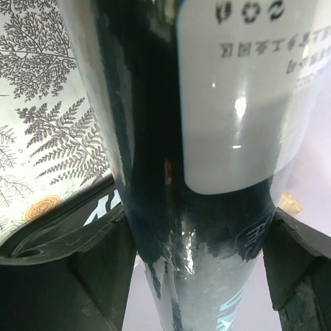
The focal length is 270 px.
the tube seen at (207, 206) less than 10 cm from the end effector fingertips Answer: Yes.
